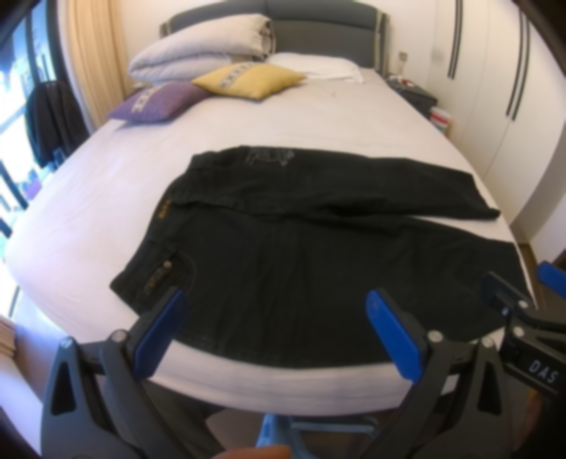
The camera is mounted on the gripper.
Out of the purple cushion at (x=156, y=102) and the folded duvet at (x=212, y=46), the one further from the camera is the folded duvet.
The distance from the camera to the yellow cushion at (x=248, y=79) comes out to 79.2 centimetres.
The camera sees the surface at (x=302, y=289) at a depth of 26.6 centimetres.
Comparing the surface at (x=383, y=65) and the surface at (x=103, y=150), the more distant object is the surface at (x=383, y=65).
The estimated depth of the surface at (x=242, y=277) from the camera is 27.7 centimetres.
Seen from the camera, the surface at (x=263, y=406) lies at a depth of 19.9 centimetres.
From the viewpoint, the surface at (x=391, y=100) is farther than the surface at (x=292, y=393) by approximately 73.0 centimetres.
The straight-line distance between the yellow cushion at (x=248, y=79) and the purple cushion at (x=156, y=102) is 41.0 centimetres.
